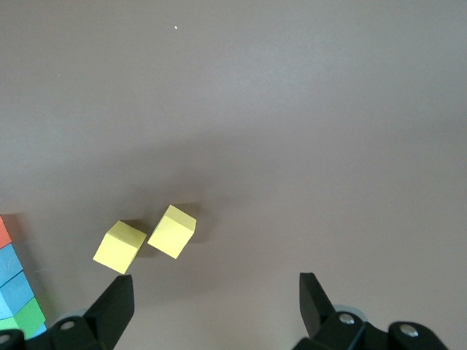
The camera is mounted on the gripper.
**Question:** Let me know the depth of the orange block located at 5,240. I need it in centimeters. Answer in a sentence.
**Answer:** From the lens, the orange block located at 5,240 is about 54.7 centimetres away.

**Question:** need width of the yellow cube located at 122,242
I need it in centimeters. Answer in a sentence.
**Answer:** The span of the yellow cube located at 122,242 from edge to edge is 6.4 centimetres.

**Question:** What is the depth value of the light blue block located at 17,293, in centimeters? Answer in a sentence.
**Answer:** The light blue block located at 17,293 lies at roughly 55.2 centimetres from the camera.

